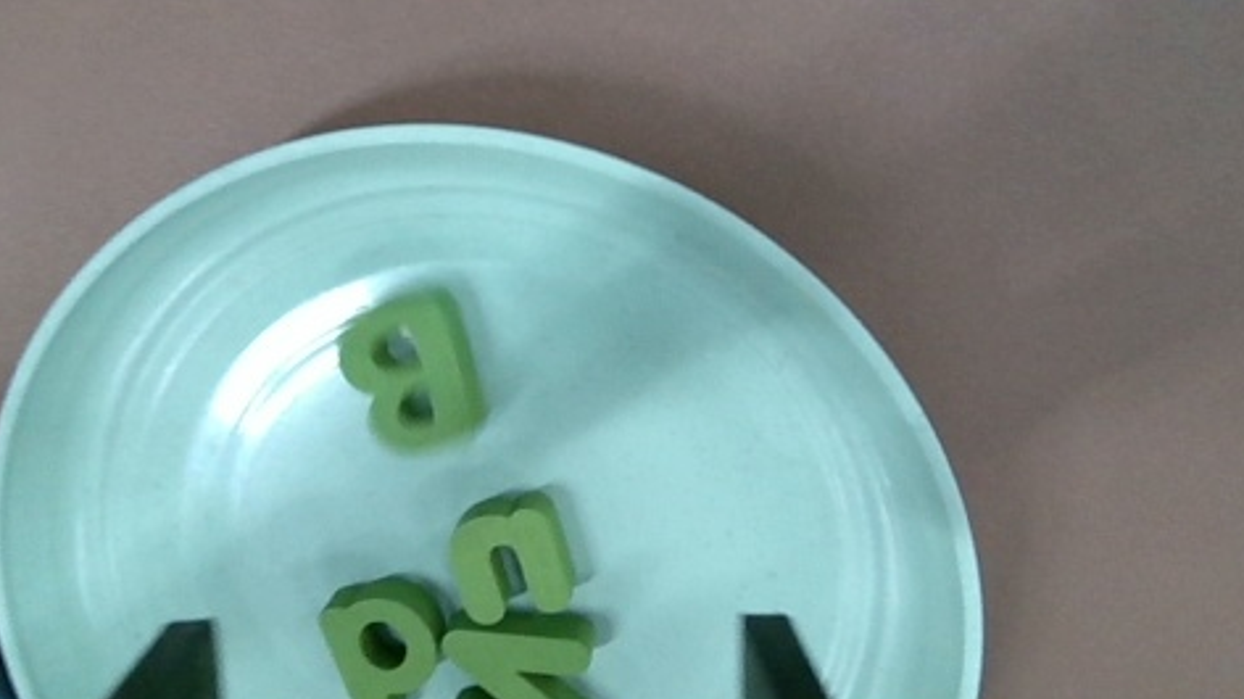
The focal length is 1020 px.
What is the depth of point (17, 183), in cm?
22.0
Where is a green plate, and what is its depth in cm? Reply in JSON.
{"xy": [736, 457], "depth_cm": 20.3}
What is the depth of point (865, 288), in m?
0.198
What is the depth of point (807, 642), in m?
0.207
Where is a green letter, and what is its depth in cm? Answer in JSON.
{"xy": [407, 357], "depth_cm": 20.8}
